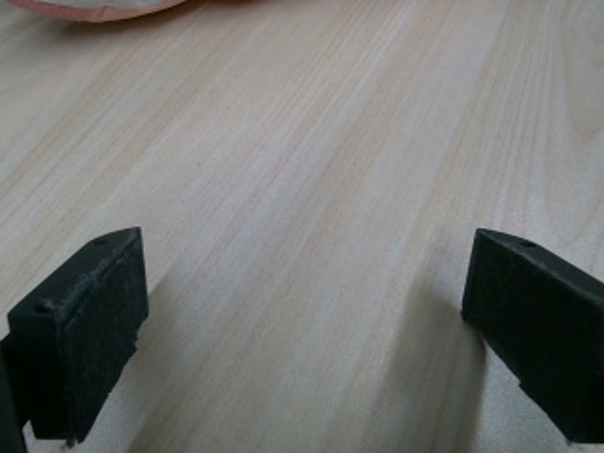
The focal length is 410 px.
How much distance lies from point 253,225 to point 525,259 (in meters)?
0.067

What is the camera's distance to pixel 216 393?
0.095 m

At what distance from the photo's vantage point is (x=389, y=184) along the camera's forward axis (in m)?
0.126

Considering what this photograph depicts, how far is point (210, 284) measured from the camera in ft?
0.350

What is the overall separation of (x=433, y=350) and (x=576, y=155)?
0.083 metres

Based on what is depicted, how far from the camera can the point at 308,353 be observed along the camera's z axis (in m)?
0.101

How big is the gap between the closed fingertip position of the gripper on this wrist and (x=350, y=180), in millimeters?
28

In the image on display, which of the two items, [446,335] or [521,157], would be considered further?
[521,157]

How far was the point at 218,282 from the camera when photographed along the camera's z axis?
0.107 m

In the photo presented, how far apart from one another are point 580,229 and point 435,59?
0.075 meters

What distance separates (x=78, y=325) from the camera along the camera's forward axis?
60mm

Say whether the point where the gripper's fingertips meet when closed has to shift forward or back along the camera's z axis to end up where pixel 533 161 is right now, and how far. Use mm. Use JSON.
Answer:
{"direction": "forward", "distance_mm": 20}

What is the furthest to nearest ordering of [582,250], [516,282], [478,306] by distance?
[582,250] → [478,306] → [516,282]

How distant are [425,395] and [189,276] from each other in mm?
65

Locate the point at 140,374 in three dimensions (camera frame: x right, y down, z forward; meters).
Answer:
(-0.039, 0.035, 0.095)

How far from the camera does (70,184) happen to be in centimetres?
11.7

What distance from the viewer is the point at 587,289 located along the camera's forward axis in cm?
6.5

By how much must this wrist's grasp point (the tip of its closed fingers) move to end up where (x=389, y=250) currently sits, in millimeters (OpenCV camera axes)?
(23, -1, 2)

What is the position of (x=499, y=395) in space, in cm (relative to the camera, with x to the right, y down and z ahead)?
(4.6, 4.0, 10.0)

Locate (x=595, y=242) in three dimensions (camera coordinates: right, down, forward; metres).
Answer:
(0.083, 0.005, 0.122)

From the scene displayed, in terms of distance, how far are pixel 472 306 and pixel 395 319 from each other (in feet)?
0.061

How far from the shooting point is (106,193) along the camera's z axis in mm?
117

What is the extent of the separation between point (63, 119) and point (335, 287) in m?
0.102

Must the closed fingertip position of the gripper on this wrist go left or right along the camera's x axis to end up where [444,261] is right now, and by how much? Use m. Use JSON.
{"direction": "right", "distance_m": 0.038}

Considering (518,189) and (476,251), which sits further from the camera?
(518,189)

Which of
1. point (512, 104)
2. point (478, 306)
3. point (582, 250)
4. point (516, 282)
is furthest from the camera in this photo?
point (512, 104)

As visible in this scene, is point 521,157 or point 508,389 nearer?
point 508,389
